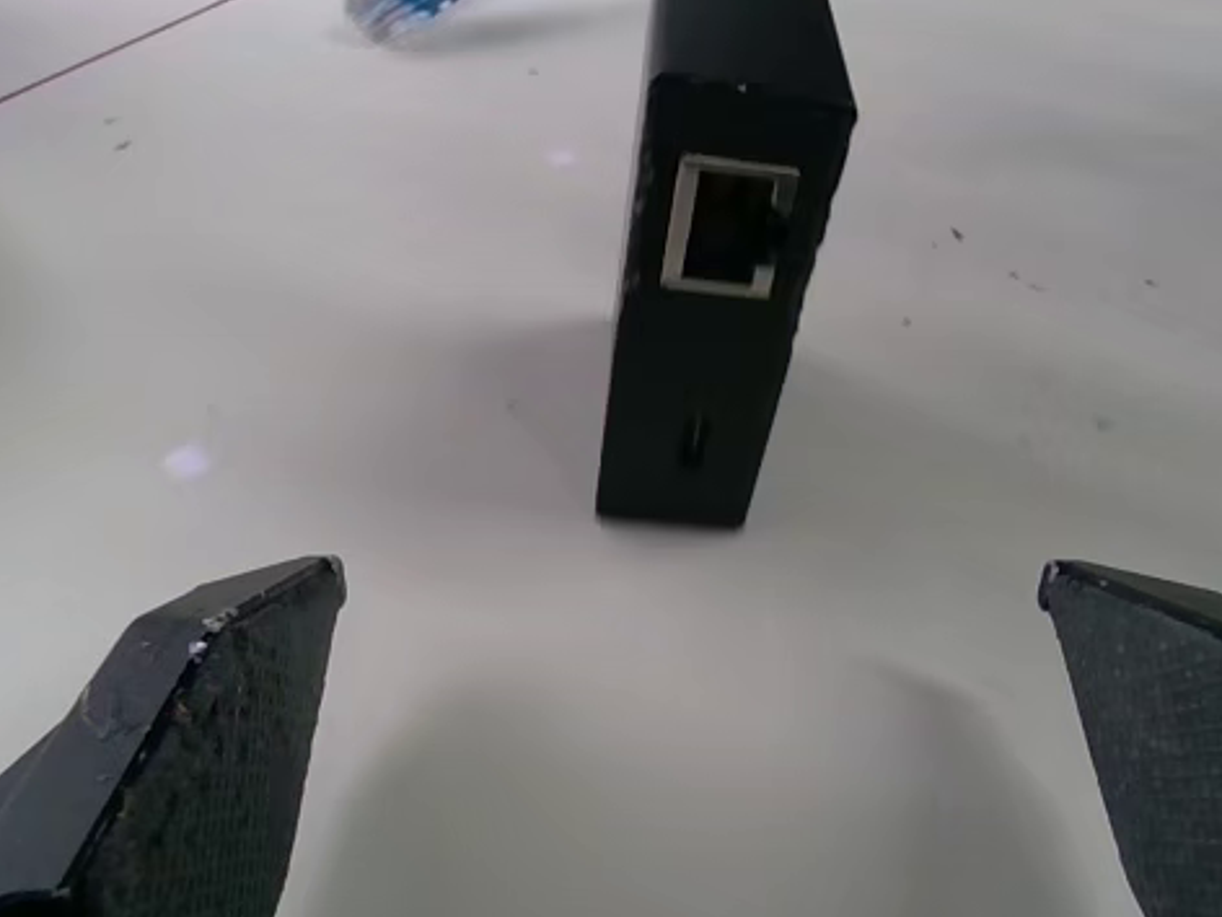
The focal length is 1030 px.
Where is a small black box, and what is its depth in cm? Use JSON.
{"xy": [746, 99], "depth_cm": 9.5}
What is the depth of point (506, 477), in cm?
13.9
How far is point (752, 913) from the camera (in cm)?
10.2
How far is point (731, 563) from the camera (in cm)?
13.1
